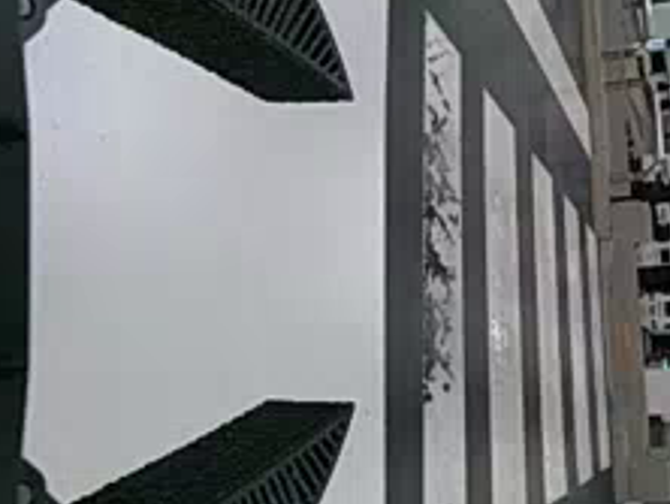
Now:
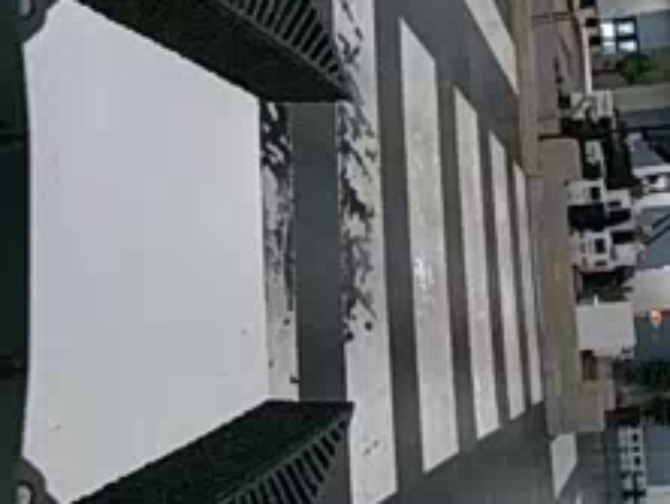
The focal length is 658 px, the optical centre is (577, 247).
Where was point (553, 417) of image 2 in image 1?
[621, 485]
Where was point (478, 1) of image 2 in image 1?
[554, 68]
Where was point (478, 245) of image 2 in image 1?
[551, 307]
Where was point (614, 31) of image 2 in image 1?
out of view
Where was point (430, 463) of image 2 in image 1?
out of view
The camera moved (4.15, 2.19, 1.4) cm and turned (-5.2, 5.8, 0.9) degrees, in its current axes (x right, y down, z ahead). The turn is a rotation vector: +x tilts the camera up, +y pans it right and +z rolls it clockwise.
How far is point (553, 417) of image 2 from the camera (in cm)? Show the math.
In image 1: (621, 485)
Lens distortion: small
With the camera's turn undone = (621, 485) rotated by (5.2, -5.8, -0.9) degrees = (557, 419)
Disparity in x = 557 - 553 = 4 px, too small to triangulate
Depth by eye: about 656.7 cm
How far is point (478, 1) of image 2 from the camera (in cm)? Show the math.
In image 1: (554, 68)
Lens distortion: small
With the camera's turn undone = (554, 68) rotated by (5.2, -5.8, -0.9) degrees = (482, 1)
Disparity in x = 482 - 478 = 4 px, too small to triangulate
Depth by eye: about 525.8 cm
